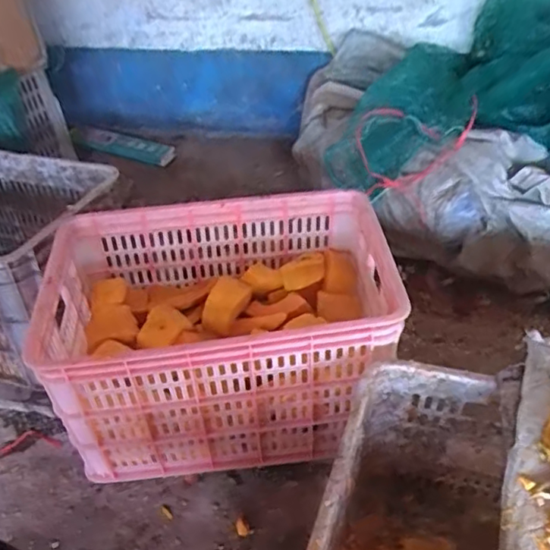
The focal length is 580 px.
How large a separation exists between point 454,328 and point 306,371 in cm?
52.4

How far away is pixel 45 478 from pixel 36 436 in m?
0.099

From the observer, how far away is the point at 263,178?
1.674 meters

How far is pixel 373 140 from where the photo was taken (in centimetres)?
124.1

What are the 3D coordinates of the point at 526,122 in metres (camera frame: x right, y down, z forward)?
(0.550, -0.318, 1.387)

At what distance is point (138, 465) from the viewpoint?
0.895 metres

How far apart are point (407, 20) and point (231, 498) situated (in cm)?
114.4

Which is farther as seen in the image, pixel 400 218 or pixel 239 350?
pixel 400 218

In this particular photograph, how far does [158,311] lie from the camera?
978mm

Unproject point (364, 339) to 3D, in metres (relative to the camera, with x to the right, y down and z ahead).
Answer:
(0.117, 0.091, 0.769)

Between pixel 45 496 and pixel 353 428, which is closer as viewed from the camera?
pixel 353 428

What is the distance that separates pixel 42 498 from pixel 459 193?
974mm

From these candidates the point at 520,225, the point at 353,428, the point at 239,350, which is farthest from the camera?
the point at 520,225

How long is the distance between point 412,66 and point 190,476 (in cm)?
86.9

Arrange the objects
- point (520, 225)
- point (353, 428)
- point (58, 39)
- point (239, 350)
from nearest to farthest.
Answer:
point (353, 428) < point (239, 350) < point (520, 225) < point (58, 39)

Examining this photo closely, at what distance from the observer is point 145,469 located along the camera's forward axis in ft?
2.942

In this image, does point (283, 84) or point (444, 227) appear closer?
point (444, 227)

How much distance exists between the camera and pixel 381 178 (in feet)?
4.147

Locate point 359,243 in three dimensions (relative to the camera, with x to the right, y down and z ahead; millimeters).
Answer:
(141, -44, 1014)

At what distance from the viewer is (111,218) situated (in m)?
0.999

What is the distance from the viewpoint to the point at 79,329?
95.2 centimetres

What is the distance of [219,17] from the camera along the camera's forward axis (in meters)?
1.535

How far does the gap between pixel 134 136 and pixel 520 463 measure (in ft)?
4.903
